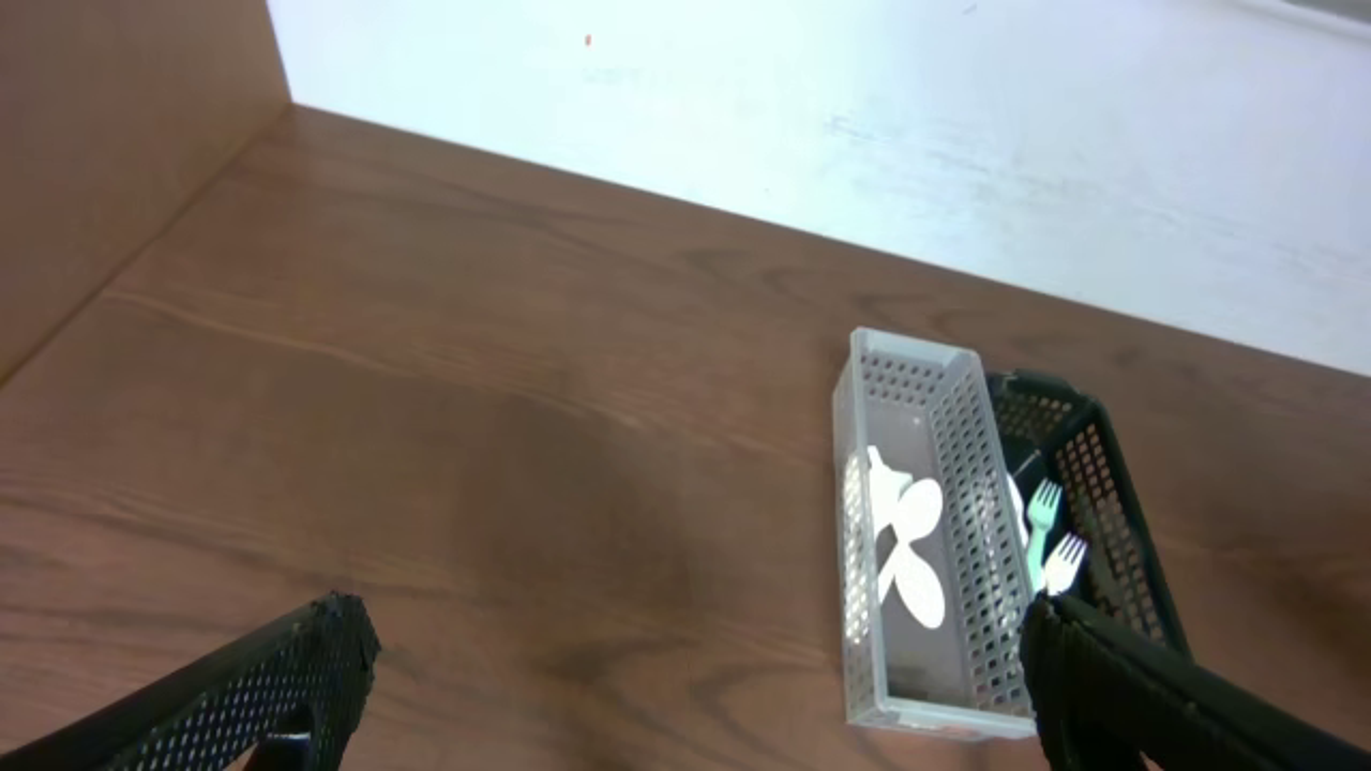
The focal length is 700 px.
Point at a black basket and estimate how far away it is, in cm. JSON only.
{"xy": [1055, 427], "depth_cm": 68.6}
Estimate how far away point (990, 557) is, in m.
0.560
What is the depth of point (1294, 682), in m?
0.612
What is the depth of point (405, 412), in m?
0.608
